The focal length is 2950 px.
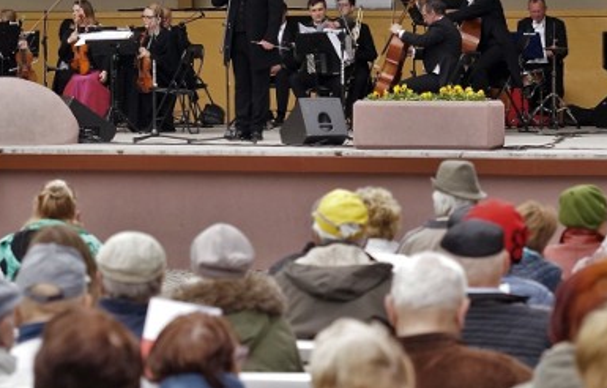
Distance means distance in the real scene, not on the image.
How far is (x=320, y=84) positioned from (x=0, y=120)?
6980 millimetres

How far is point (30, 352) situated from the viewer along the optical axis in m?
7.99

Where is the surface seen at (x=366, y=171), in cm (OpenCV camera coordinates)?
(41, -15, 1918)

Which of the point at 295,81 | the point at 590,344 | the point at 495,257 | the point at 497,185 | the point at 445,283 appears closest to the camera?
the point at 590,344

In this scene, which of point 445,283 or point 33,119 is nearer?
point 445,283

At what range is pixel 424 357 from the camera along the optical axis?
7603mm

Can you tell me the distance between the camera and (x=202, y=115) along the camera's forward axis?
28991 millimetres

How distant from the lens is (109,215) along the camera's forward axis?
19699 mm

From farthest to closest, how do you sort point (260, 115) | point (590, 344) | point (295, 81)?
point (295, 81), point (260, 115), point (590, 344)

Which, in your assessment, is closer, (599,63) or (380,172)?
(380,172)

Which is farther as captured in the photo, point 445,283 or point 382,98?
point 382,98

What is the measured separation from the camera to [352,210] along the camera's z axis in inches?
447

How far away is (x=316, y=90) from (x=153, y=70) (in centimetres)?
151

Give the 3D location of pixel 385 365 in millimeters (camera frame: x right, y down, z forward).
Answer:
(173, 361, 6226)

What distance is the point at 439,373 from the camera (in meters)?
7.54

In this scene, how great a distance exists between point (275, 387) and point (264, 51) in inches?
569

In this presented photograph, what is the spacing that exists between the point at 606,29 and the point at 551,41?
11.2ft

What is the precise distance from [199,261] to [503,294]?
1.02 m

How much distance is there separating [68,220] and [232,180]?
6173 mm

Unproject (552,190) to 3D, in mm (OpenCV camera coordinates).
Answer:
(1595, -25, 18905)

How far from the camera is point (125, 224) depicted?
64.7 feet

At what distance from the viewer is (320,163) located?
63.1 ft

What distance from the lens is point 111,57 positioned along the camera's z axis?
88.2ft
